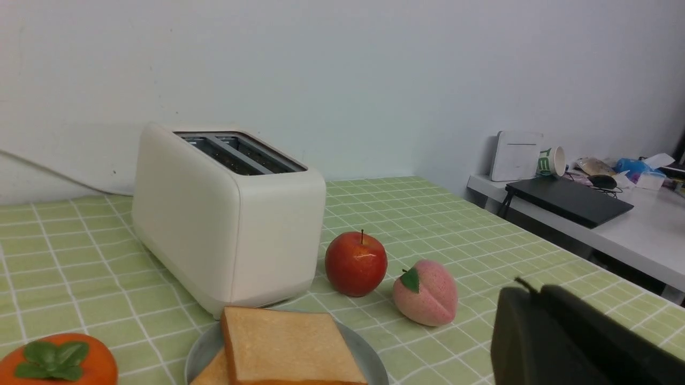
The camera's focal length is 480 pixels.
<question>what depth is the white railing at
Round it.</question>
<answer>not in this picture</answer>
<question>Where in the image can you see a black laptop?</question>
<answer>(570, 194)</answer>
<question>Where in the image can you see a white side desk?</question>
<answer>(632, 236)</answer>
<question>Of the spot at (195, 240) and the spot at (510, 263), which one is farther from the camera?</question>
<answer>the spot at (510, 263)</answer>
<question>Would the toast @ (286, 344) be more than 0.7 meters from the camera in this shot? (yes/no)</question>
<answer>no</answer>
